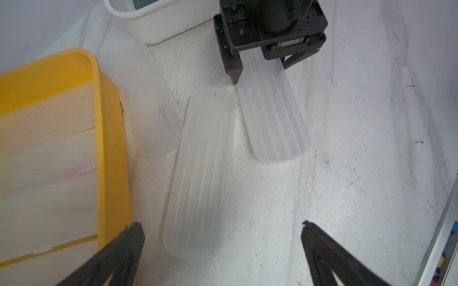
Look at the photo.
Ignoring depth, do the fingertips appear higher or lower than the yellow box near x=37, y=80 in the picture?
Lower.
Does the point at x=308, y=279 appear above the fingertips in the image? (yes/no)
No.
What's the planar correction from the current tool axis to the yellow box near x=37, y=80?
0.301 m left; 0.053 m up.
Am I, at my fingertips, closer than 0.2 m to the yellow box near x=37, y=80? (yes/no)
No.
